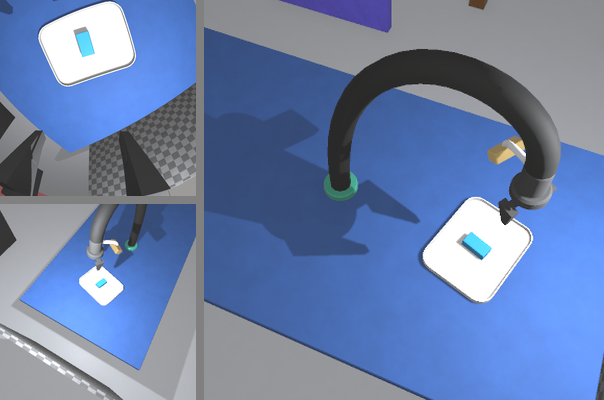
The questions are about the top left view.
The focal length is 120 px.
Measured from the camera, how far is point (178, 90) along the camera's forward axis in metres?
0.397

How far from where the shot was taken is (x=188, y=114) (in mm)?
477

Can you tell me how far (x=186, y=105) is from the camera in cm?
51.8

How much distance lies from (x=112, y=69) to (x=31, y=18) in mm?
294

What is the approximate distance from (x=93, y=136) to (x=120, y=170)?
227 millimetres

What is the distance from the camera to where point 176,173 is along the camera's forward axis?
0.328m

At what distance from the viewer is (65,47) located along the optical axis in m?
0.312

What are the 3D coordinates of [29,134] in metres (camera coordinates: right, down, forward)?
(-1.002, 0.534, 1.493)

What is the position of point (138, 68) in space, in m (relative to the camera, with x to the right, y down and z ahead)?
(0.127, -0.094, 0.352)

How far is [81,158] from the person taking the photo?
70.33 inches

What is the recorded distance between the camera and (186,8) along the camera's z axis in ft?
0.797

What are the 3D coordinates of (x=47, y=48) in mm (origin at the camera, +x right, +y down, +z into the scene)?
(-145, -145, 308)

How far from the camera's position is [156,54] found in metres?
0.329

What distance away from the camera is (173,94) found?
403 millimetres

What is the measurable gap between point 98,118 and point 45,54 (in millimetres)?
289

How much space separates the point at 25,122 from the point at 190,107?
1.720m
